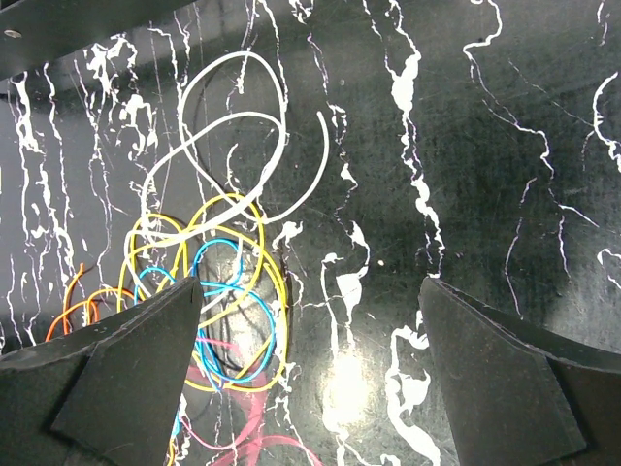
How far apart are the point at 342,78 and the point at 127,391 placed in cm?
17.7

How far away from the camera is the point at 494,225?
0.580 ft

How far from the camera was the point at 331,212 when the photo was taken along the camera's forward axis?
0.690ft

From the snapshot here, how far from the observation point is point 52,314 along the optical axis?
32.1 centimetres

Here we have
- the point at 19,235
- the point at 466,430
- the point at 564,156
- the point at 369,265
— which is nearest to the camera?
the point at 466,430

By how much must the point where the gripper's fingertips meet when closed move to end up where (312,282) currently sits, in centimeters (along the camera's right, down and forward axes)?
(0.1, 0.7, 6.8)

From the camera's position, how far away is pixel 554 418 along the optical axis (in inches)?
2.62

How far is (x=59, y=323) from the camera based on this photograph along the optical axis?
31.8 cm

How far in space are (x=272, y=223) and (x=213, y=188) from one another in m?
0.048

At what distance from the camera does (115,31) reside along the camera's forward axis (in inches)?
9.43

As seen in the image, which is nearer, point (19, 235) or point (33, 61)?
point (33, 61)

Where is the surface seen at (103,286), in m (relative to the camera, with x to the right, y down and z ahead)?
(-0.163, 0.038, 0.292)

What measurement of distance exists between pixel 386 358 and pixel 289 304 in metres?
0.063

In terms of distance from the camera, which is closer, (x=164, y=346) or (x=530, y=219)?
(x=164, y=346)

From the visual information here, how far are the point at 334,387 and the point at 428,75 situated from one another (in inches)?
6.83

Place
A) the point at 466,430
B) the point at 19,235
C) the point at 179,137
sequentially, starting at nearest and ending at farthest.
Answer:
the point at 466,430 < the point at 179,137 < the point at 19,235

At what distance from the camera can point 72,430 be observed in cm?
7.0

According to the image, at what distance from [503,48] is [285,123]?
0.115m

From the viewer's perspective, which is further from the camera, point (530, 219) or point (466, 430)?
point (530, 219)

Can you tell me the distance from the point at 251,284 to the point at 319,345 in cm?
5.3

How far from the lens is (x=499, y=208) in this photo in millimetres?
176

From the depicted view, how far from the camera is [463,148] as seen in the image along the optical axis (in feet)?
0.592

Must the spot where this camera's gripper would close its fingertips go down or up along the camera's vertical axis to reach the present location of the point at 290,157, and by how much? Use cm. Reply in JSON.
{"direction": "up", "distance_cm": 6.5}

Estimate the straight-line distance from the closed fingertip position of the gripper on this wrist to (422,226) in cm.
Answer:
7.4

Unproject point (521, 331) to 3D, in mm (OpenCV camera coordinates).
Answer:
(50, 23, 90)

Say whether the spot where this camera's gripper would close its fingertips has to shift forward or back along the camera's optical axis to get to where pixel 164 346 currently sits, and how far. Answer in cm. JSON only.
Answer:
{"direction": "back", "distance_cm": 3.7}

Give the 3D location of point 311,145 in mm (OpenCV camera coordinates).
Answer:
(-1, -51, 213)
